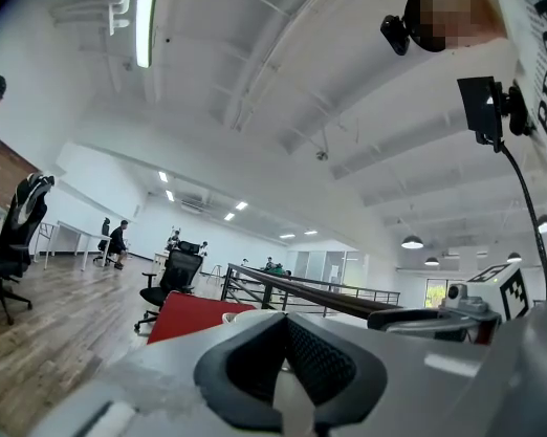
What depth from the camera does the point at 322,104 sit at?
6.697 feet

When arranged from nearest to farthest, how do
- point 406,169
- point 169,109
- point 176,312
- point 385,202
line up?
1. point 176,312
2. point 169,109
3. point 406,169
4. point 385,202

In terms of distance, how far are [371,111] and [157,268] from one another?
4.993 meters

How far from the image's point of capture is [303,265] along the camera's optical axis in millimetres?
5238

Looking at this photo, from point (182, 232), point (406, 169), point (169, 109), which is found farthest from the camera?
point (182, 232)

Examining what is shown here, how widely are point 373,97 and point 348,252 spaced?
436.1 centimetres

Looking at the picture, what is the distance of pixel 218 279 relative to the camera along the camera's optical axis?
4818mm

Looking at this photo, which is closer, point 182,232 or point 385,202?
point 385,202

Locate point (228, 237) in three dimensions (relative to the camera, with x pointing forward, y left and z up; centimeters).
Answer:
(542.4, 156.4, -65.0)

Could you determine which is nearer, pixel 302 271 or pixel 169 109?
pixel 169 109

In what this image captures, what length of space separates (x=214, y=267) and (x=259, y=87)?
4.931 metres

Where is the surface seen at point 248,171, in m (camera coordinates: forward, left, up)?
(2.718, 0.430, 0.826)

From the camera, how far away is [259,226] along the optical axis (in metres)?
5.374

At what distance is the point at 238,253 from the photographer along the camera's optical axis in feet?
17.657

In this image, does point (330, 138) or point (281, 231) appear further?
point (281, 231)

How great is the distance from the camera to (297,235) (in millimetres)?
5257

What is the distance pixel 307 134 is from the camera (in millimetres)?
2542

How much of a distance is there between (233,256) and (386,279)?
17.699 ft

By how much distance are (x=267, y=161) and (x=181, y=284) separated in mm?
2450

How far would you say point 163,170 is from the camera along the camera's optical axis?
6.909 ft

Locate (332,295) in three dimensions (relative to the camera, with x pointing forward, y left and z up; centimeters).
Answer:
(63.8, -26.7, -34.4)

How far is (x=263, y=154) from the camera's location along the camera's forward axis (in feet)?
9.503

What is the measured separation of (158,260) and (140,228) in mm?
2127
